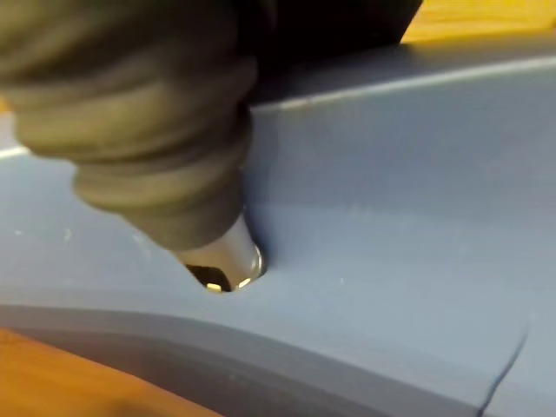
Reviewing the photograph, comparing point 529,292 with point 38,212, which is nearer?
point 529,292

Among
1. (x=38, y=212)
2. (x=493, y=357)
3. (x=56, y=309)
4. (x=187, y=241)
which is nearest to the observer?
(x=187, y=241)

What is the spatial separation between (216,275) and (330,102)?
0.055 metres

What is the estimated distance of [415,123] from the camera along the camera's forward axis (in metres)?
0.059

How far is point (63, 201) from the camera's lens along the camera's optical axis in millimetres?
103

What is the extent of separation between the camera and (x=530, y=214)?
0.203 ft

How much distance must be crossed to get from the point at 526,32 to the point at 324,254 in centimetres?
7.9

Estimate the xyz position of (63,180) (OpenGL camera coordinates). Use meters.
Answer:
(-0.076, 0.014, -0.096)

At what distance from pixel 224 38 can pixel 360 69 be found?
0.127 feet

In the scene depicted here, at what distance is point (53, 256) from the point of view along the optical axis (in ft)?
0.425

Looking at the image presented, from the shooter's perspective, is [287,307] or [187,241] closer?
[187,241]

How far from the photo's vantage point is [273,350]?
0.122m

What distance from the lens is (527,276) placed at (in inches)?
2.75

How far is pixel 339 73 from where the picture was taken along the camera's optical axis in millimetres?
70

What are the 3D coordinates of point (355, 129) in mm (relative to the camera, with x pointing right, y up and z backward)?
(20, 22, -63)

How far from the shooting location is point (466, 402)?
10.8 cm

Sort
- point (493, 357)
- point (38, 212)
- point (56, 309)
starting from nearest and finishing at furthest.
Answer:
point (493, 357) < point (38, 212) < point (56, 309)

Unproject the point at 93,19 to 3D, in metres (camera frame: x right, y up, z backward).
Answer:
(-0.022, 0.025, -0.032)

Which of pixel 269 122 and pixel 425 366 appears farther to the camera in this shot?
pixel 425 366

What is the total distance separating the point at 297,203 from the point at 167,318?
0.095m

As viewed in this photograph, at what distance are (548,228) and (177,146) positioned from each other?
0.086 metres

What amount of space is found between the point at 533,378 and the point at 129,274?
0.163 meters

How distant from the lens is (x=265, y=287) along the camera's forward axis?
0.328ft
